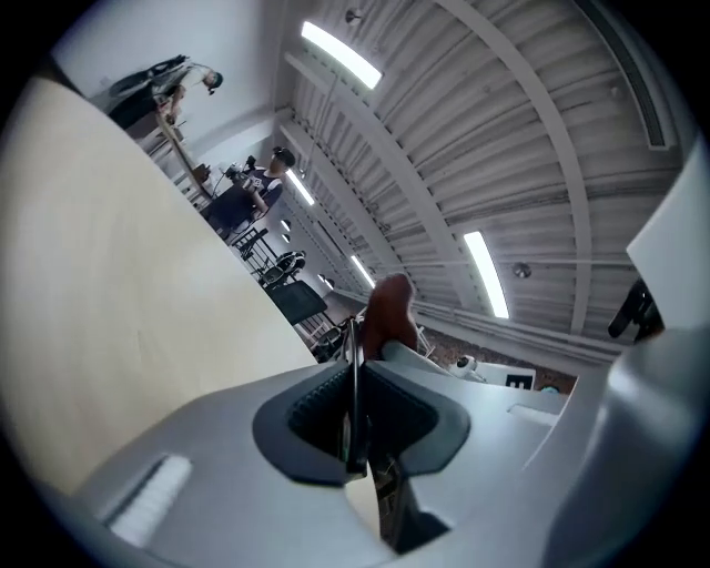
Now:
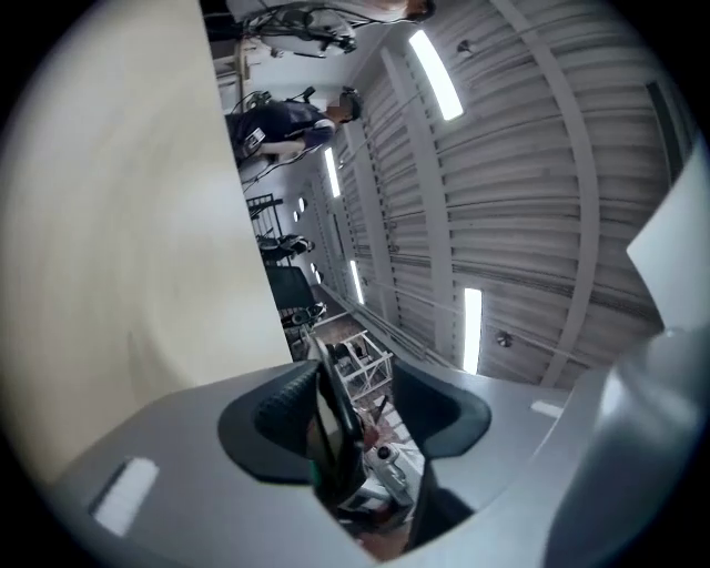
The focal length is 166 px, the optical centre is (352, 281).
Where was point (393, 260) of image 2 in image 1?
[389, 239]
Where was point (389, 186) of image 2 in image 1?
[355, 173]
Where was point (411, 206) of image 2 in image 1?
[382, 182]
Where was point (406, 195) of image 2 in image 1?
[374, 174]
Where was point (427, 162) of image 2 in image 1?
[377, 135]
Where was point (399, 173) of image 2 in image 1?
[358, 157]
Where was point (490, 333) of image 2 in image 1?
[507, 270]
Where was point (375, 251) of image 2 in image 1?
[369, 238]
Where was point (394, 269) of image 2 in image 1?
[393, 247]
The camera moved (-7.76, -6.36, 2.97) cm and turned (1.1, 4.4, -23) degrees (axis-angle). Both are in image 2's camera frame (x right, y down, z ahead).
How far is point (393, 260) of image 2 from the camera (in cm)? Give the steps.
Same point in image 1: (389, 239)
Lens distortion: small
Corrected for the turn = (389, 239) rotated by (-1.1, -4.4, 23) degrees = (389, 258)
Disparity in x = 389 − 393 = -4 px, too small to triangulate
Estimated depth ≈ 377.6 cm
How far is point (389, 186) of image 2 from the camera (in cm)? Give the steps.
Same point in image 1: (355, 173)
Lens distortion: too large to triangulate
Estimated depth ≈ 300.0 cm
